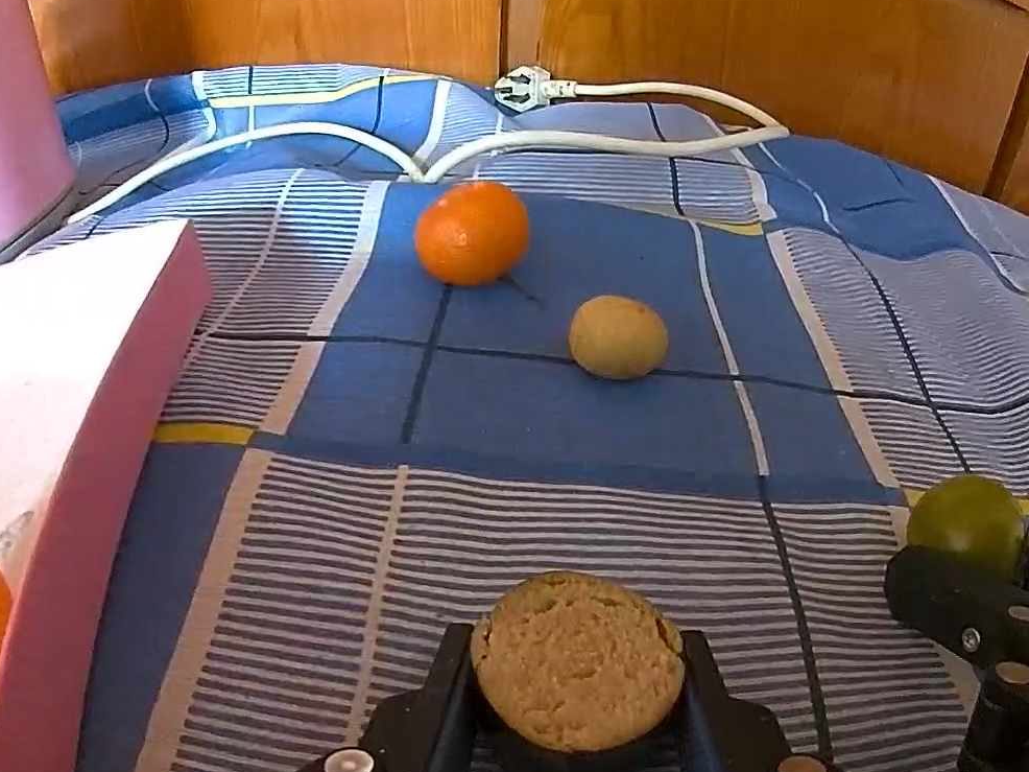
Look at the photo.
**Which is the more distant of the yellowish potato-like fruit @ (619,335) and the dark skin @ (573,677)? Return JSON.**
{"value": "yellowish potato-like fruit"}

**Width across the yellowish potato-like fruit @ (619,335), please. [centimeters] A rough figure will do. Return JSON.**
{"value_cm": 3}

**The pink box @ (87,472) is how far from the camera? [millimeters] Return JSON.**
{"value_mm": 109}

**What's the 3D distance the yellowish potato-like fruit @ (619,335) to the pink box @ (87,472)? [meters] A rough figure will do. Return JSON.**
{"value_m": 0.14}

